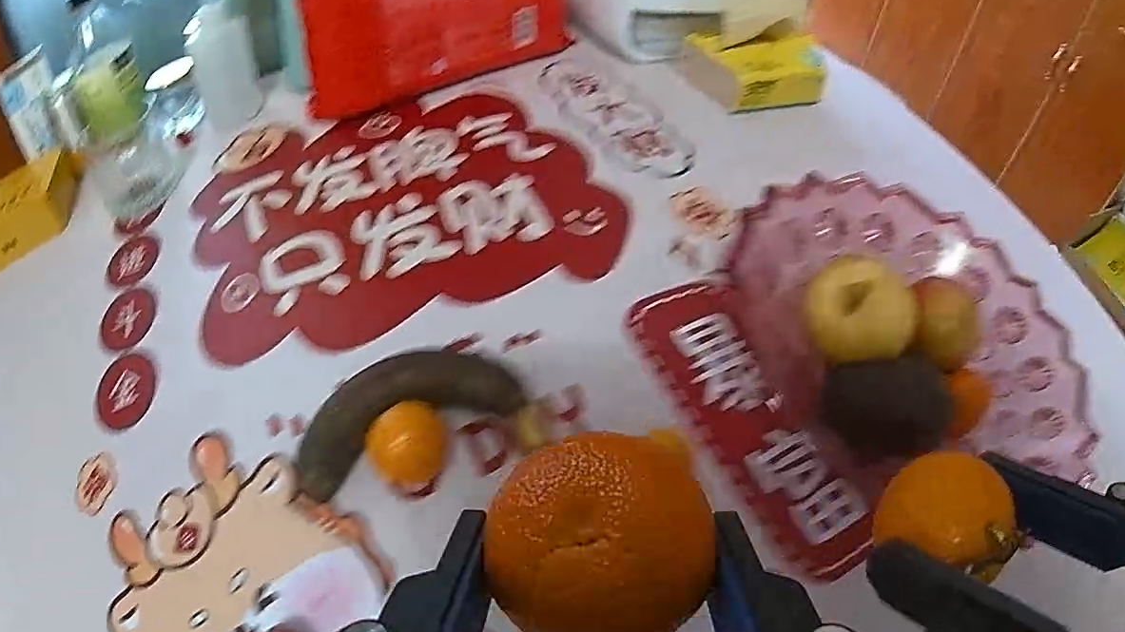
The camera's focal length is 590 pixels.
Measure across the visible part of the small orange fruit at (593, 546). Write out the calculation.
Physical size ≈ 4.2 cm
Edge pixels: (484, 546), (714, 546)
Apparent size = 714 - 484 = 230 px
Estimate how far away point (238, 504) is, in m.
0.27
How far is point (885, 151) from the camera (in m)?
0.54
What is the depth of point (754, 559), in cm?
9.8
